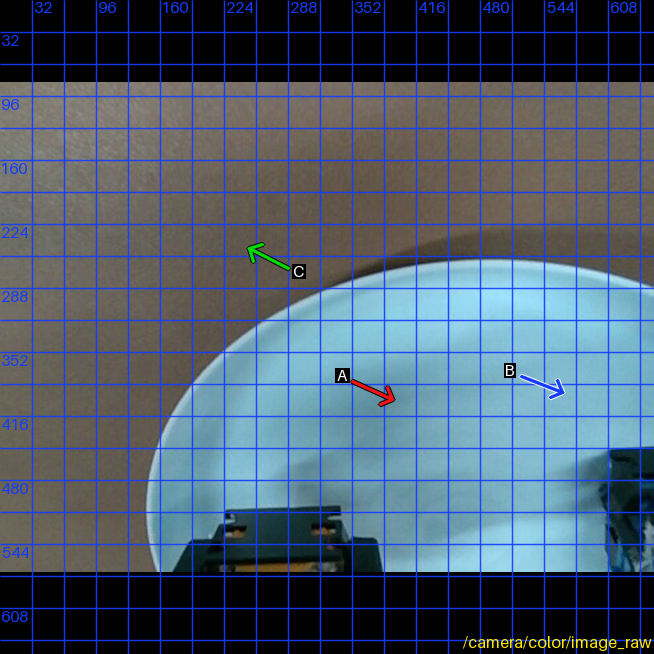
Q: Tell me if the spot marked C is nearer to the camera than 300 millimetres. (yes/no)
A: Yes
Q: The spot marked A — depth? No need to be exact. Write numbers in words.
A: One hundred fifty-six millimetres
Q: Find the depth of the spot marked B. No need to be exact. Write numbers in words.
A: One hundred forty-nine millimetres
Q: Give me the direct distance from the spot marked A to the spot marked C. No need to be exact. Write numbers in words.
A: Fifty-five millimetres
